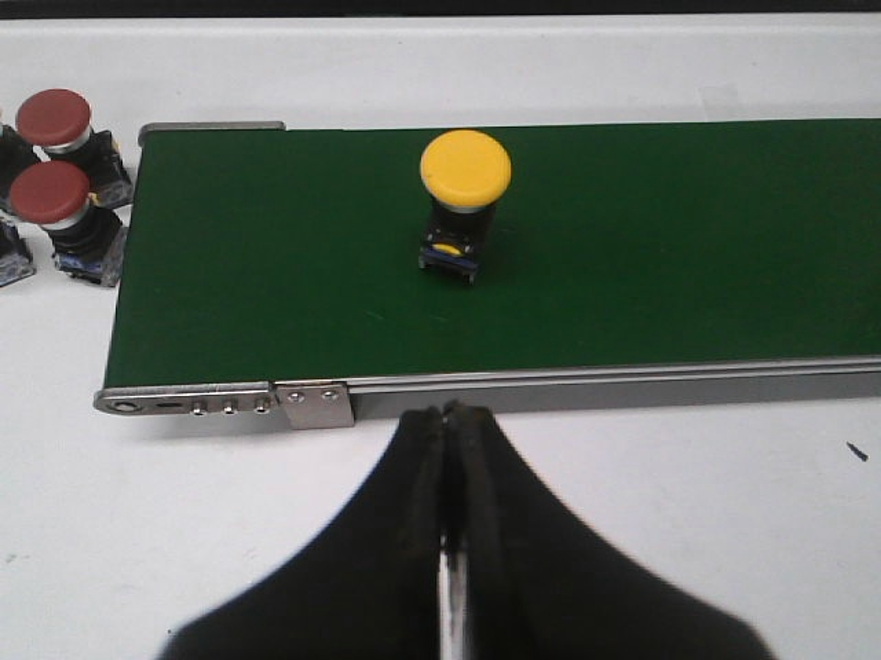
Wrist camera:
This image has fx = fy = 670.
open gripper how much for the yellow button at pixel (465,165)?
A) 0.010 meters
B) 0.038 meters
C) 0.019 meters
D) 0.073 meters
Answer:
B) 0.038 meters
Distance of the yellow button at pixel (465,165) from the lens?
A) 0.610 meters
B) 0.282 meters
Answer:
B) 0.282 meters
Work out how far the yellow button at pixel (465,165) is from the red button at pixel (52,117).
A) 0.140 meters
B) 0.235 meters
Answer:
B) 0.235 meters
